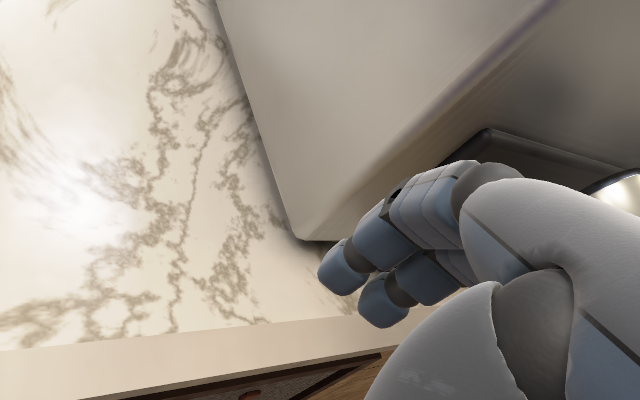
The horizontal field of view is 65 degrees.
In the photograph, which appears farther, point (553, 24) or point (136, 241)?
point (136, 241)

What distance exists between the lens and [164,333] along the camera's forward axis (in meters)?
0.413

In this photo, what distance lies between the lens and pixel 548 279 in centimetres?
7.0

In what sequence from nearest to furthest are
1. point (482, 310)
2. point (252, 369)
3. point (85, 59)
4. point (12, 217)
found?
point (482, 310), point (12, 217), point (252, 369), point (85, 59)

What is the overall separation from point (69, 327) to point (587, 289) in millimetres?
387

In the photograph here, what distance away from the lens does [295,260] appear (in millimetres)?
547

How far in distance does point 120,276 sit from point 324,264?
29.7 cm

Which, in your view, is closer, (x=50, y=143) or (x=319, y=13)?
(x=50, y=143)

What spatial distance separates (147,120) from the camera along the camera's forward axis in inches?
21.04

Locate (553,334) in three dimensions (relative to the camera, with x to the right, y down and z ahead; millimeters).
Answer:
(30, 17, 64)

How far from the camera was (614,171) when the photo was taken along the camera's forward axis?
641 millimetres

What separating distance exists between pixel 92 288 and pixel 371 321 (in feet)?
0.969

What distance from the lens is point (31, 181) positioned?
0.419m

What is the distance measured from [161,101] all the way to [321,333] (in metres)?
0.307

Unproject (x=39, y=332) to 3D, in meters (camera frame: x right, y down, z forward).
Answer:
(-0.199, 0.094, 0.358)

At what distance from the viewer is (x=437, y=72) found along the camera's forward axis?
411 mm

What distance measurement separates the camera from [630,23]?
390 millimetres

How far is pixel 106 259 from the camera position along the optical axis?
16.50 inches

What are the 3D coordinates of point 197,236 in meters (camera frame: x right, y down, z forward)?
(-0.118, 0.035, 0.488)

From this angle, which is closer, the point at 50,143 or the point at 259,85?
the point at 50,143

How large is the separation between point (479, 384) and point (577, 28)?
0.381 metres

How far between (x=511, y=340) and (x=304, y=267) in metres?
0.487

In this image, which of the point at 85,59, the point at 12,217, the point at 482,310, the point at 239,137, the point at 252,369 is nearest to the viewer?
the point at 482,310
